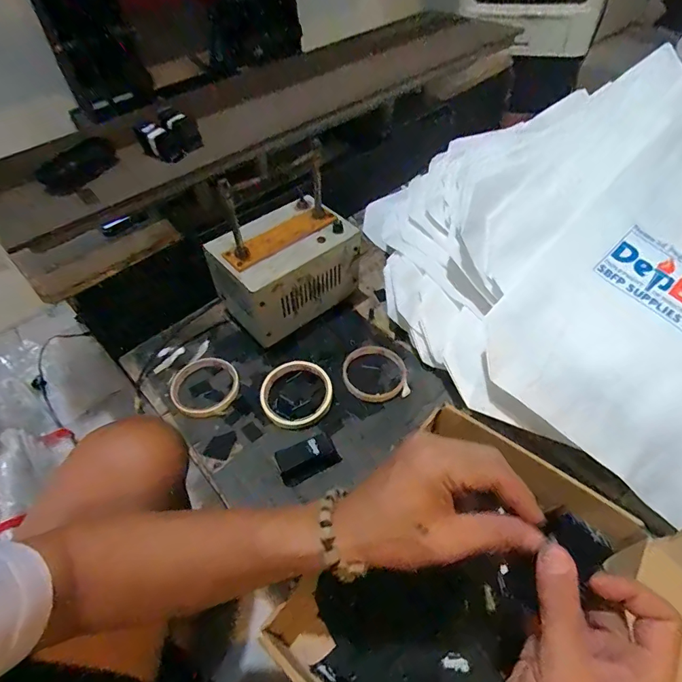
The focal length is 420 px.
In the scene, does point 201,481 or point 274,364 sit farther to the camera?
point 274,364

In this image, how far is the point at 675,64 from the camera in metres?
0.603

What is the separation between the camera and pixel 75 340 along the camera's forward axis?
3.559ft

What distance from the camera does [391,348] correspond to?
1.917ft

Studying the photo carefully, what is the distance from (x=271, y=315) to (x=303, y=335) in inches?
2.55

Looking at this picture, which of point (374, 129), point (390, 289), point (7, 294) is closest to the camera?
point (390, 289)

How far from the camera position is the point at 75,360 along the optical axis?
1.083 metres

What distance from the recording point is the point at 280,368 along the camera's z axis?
550 mm

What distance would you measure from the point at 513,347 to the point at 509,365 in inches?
0.86

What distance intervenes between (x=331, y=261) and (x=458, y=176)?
22.8 centimetres

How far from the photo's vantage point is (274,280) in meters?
0.508

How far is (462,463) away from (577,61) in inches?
60.28

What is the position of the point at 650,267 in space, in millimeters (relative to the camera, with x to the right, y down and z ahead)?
(365, -87, 501)

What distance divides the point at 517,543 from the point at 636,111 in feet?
1.980

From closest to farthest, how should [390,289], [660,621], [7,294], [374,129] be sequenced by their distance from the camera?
[660,621], [390,289], [374,129], [7,294]

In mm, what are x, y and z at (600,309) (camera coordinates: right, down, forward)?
(294, -36, 482)

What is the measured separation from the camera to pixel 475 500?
0.274 m

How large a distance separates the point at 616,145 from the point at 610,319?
258 millimetres

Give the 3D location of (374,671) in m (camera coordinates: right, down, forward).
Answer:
(0.028, 0.276, 0.354)

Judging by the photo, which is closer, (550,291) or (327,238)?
(550,291)

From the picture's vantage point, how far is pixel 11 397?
0.865m

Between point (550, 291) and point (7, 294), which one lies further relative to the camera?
point (7, 294)

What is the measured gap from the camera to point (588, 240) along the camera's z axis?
51.3 centimetres
